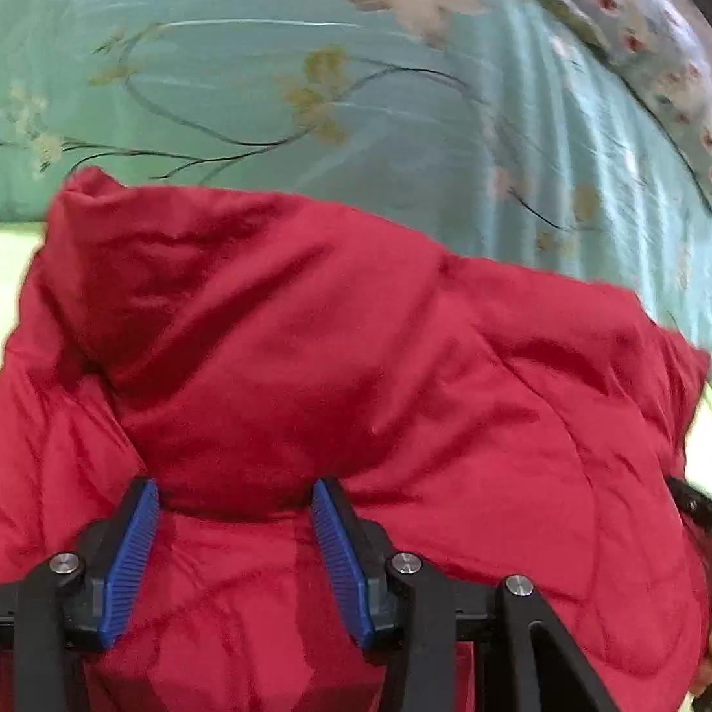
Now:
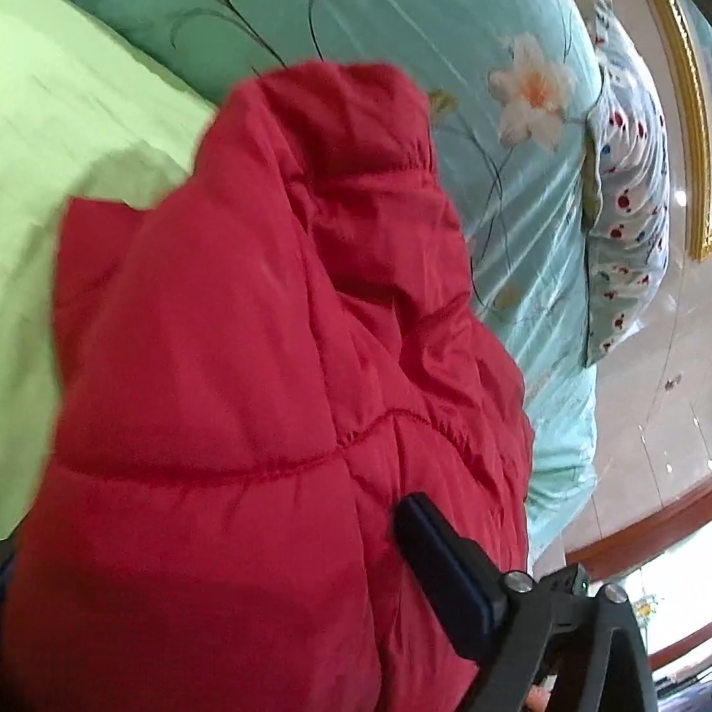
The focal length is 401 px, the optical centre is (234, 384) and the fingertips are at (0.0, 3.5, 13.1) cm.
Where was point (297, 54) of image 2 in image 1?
[166, 139]
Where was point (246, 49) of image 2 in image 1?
[130, 166]
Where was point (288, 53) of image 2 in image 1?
[160, 143]
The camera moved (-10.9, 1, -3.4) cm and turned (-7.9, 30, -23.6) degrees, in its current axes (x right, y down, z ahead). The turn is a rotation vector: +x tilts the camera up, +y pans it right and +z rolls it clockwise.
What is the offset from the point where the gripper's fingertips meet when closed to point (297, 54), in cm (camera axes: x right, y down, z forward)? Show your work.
Match in image 1: (166, 139)
Lens distortion: large, but it has little effect on this depth
With the camera's turn undone = (166, 139) rotated by (7.9, -30, 23.6) degrees = (56, -63)
Disparity in x = 56 - 297 = -241 px
Pixels from centre = 56 - 234 = -178 px
Depth = (focal length × move right - pixels from centre × move ahead) / disparity = (401 × (-10.9) - (-178) × (-3.4)) / (-241) = (-4370.9 - 605.2) / (-241) = -4976.1 / (-241) = 20.6 cm
Right of the camera ≈ 4.4 cm
Down from the camera ≈ -22.9 cm
From the fingertips = (right, down, depth) - fingertips = (4.4, -22.9, 20.6) - (0.0, 3.5, 13.1) = (4.4, -26.4, 7.5) cm
Between the fingers? no
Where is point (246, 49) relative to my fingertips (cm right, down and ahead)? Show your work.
Match in image 1: (130, 166)
Lens distortion: large, but it has little effect on this depth
With the camera's turn undone = (130, 166) rotated by (7.9, -30, 23.6) degrees = (-10, -74)
Disparity in x = -10 - 246 = -256 px
Pixels from centre = -10 - 234 = -244 px
Depth = (focal length × move right - pixels from centre × move ahead) / disparity = (401 × (-10.9) - (-244) × (-3.4)) / (-256) = (-4370.9 - 829.6) / (-256) = -5200.5 / (-256) = 20.3 cm
Right of the camera ≈ 0.9 cm
Down from the camera ≈ -22.9 cm
From the fingertips = (right, down, depth) - fingertips = (0.9, -22.9, 20.3) - (0.0, 3.5, 13.1) = (0.9, -26.4, 7.2) cm
Between the fingers? no
